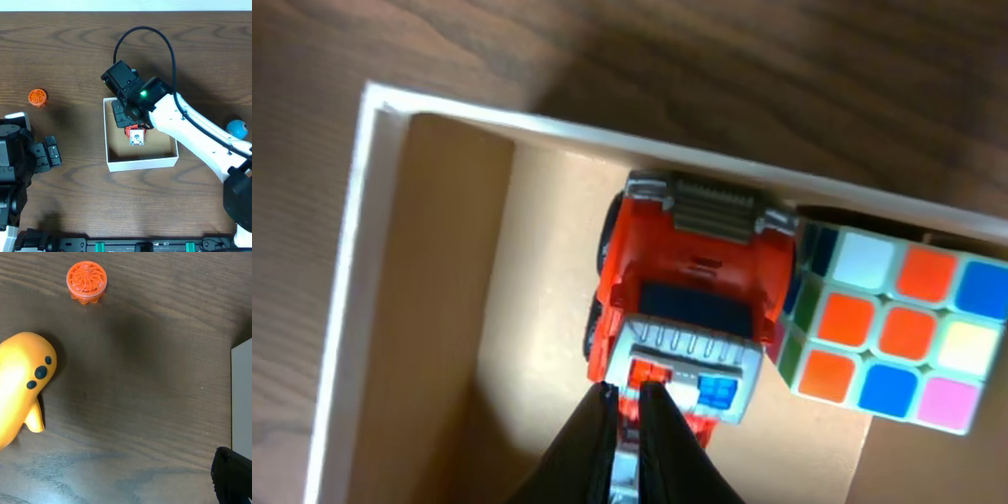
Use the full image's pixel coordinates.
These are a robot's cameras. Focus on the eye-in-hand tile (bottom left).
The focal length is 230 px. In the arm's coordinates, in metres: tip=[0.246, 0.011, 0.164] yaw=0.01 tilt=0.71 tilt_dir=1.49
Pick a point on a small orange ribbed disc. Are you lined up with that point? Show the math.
Small orange ribbed disc: at (86, 282)
Where the gripper would land if lowered straight down: (89, 444)
Offset right in the picture ≈ -0.009 m
Offset up in the picture ≈ 0.197 m
Picture right, in the arm's axes = (cos(yaw), sin(yaw)) = (cos(0.01), sin(0.01)) = (1.000, 0.010)
Picture up, in the arm's axes = (-sin(yaw), cos(yaw)) = (-0.010, 1.000)
Move = offset right × picture right + offset up × picture up = -0.009 × (1.000, 0.010) + 0.197 × (-0.010, 1.000) = (-0.011, 0.197) m
New position = tip + move = (0.246, 0.011) + (-0.011, 0.197) = (0.235, 0.208) m
Length of the move = √((-0.011)² + 0.197²) = 0.197 m
Lined up (within 0.02 m)? 0.197 ≥ 0.02, so no
